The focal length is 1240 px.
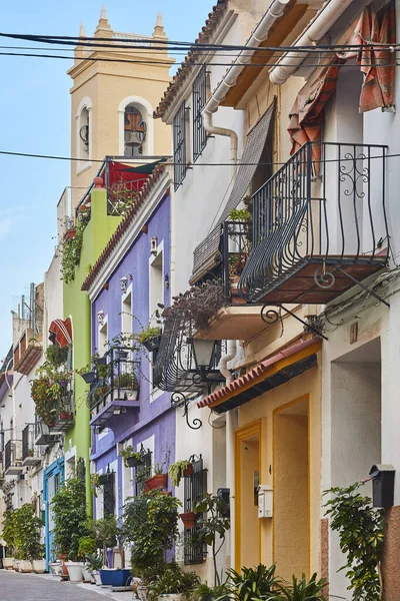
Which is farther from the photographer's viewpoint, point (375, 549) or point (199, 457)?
point (199, 457)

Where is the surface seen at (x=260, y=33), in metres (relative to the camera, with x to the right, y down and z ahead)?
(0.63, -2.77, 12.84)

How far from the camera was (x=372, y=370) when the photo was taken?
11.8 metres

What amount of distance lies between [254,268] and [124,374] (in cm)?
1112

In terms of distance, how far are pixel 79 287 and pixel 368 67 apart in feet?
67.5

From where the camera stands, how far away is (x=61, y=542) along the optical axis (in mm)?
26250

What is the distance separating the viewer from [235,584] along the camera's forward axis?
40.9 ft

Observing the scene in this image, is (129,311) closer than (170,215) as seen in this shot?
No

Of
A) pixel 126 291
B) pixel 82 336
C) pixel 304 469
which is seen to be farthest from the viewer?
pixel 82 336

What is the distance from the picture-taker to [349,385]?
38.6ft

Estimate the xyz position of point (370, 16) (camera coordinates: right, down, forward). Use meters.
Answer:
(1.42, -2.36, 10.30)

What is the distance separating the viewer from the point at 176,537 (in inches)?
702

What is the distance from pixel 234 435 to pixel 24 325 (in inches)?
1221

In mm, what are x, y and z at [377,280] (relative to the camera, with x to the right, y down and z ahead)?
(1475, -162, 10266)

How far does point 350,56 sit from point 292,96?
314 centimetres

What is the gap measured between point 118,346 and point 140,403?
1.59m

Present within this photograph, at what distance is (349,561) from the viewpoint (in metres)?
10.1

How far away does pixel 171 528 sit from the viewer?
58.1ft

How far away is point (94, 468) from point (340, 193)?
17909 mm

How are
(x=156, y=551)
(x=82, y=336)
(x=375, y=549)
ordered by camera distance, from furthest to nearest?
(x=82, y=336) → (x=156, y=551) → (x=375, y=549)

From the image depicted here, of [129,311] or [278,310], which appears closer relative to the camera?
[278,310]

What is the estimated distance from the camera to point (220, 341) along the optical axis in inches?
640

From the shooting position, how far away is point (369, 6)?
406 inches
